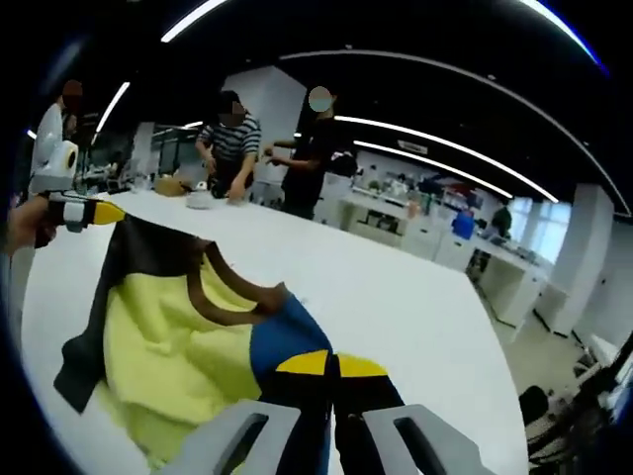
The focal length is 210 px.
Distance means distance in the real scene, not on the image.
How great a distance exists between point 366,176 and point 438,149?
78.98 inches

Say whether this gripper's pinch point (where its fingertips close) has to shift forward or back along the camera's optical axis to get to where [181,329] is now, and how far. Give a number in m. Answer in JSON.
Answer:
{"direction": "forward", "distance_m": 0.062}

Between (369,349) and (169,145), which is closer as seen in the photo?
(369,349)

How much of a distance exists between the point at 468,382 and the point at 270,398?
14.37 inches

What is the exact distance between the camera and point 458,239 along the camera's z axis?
1.83m

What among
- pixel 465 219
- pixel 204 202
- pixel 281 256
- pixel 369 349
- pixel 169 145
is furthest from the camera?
pixel 169 145

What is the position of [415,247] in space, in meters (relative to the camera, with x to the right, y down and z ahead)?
(0.916, -0.044, 2.025)

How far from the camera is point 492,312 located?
1.90m

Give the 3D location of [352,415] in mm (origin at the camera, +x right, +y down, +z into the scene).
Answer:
(9, 54, 54)

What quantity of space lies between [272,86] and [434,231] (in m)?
2.93

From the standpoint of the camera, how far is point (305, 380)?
0.244 ft

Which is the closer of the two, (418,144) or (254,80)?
(254,80)

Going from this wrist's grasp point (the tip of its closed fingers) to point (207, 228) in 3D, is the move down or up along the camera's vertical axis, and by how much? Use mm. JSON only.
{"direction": "up", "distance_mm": 133}

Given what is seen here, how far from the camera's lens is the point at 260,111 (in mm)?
2367

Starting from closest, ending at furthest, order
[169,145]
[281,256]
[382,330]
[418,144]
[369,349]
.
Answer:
[369,349], [382,330], [281,256], [169,145], [418,144]

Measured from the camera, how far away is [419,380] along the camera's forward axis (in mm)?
255

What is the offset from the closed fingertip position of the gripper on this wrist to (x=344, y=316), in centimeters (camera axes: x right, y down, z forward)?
(2.2, 6.2, 24.5)

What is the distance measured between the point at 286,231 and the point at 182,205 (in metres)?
0.56

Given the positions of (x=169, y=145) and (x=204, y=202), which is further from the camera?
(x=169, y=145)

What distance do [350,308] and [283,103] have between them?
11.111ft

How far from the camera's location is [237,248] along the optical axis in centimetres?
51.2

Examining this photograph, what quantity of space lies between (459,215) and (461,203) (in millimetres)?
2864

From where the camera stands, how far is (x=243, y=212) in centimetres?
82.1

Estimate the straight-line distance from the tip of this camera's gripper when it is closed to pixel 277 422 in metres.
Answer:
0.09

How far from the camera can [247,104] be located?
2318mm

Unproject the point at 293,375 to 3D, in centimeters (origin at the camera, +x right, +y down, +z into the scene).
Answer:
(-1.4, 5.3, 7.8)

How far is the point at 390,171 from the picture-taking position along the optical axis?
4.80 m
